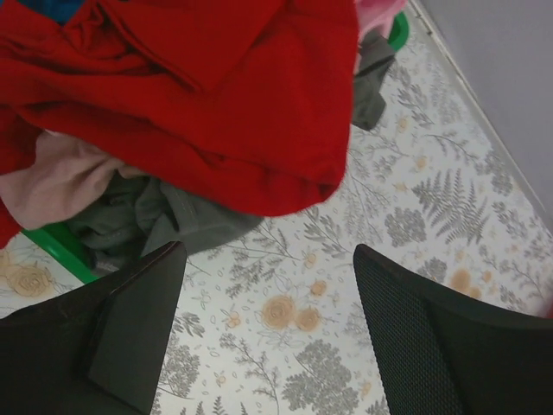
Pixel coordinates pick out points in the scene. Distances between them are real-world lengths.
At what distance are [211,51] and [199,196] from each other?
0.260ft

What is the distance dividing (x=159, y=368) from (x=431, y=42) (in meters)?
0.472

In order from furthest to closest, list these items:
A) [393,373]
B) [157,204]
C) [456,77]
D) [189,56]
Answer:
[456,77] > [157,204] > [189,56] > [393,373]

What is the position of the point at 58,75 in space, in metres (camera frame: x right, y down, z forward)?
(-0.096, -0.061, 0.152)

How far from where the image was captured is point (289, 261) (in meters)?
0.378

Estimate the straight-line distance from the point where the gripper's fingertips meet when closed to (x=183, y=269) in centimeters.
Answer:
3.8

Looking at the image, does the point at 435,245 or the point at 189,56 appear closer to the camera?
the point at 189,56

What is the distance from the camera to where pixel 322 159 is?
0.674 feet

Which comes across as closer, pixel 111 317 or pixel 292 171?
pixel 111 317

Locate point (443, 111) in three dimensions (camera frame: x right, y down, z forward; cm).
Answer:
(22.8, -13.1, 44.1)

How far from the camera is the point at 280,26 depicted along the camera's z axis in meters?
0.204

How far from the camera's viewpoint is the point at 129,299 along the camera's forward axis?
9.3cm

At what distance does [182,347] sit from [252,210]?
0.208 m

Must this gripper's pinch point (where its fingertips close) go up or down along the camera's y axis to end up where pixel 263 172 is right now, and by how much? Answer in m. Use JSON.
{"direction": "up", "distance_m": 0.041}

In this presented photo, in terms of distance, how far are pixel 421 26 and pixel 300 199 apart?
1.100ft

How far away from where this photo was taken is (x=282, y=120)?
0.634 feet

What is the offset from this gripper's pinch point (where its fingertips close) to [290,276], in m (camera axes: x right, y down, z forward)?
(0.025, 0.055, 0.231)

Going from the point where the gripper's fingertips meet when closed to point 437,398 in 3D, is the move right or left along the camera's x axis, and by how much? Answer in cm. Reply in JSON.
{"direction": "right", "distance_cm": 3.9}

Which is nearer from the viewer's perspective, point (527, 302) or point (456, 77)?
point (456, 77)

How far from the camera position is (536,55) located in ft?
1.283

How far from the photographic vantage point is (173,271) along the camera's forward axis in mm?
134

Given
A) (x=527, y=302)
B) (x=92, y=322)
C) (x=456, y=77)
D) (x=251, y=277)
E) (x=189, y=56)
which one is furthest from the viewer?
(x=527, y=302)

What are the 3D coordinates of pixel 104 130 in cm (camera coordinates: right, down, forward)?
(-8.5, -4.1, 17.3)

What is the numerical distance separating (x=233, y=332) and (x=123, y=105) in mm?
273

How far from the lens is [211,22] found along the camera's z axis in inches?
6.99

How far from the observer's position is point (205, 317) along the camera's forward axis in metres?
0.348

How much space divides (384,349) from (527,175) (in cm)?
56.0
